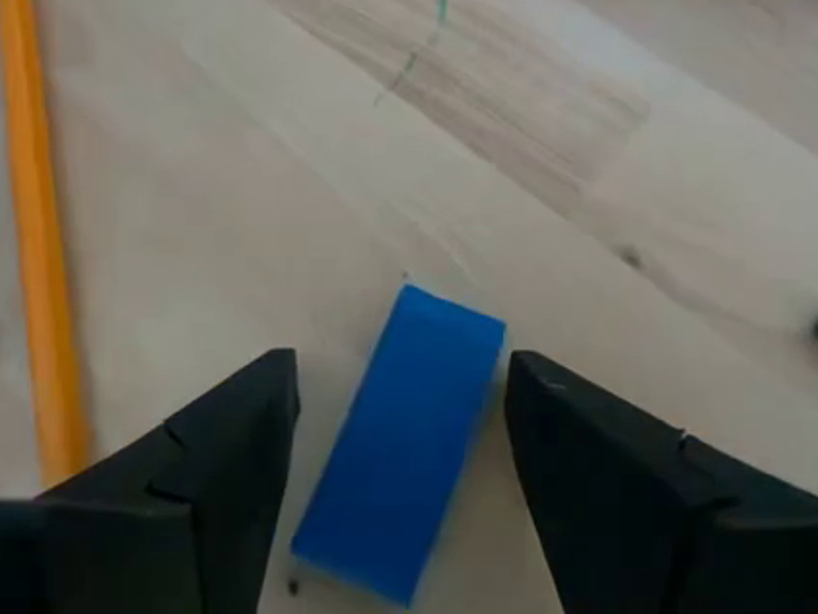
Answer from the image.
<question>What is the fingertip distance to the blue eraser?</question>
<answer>1.4 cm.</answer>
